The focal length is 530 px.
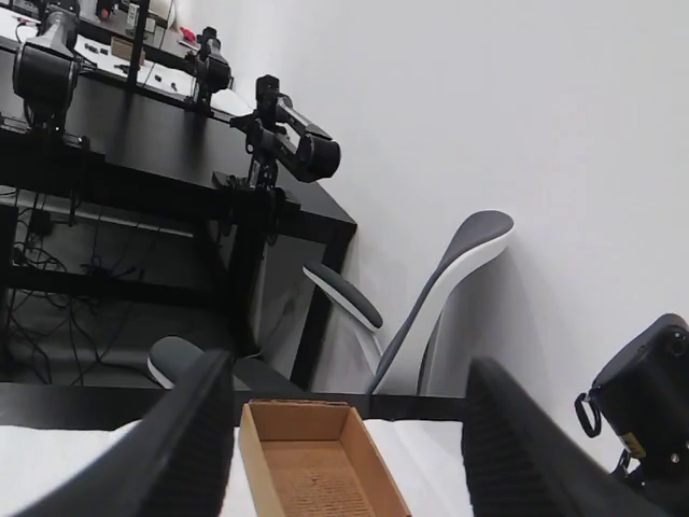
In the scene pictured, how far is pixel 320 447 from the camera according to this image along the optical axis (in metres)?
0.52

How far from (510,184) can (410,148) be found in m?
0.27

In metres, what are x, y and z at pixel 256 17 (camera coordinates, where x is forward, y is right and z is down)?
(1.841, -0.304, -0.750)

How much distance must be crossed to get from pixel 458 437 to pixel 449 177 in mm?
462

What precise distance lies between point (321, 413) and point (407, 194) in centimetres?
57.5

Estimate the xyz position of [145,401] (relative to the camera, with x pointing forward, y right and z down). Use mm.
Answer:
(518, -193, 160)

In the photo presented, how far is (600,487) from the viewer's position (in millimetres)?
77

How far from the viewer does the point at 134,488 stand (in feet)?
0.24

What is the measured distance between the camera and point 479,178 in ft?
2.82

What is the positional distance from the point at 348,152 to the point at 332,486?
0.87 meters

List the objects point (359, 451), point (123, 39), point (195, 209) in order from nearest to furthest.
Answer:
point (359, 451) < point (195, 209) < point (123, 39)

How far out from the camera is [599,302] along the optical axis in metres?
0.67

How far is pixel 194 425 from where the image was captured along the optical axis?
0.304 feet

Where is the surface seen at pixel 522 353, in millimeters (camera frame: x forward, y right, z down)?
(756, 251, 167)

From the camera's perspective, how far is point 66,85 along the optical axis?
2.450ft

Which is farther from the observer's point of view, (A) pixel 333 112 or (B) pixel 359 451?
(A) pixel 333 112

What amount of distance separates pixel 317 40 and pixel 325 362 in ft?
2.79

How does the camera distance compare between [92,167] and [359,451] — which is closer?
[359,451]

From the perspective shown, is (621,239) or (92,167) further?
(92,167)

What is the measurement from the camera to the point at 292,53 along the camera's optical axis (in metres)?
1.56

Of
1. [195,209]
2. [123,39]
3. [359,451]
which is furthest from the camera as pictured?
[123,39]

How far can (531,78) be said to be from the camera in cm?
79.5

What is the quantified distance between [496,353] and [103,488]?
779 millimetres
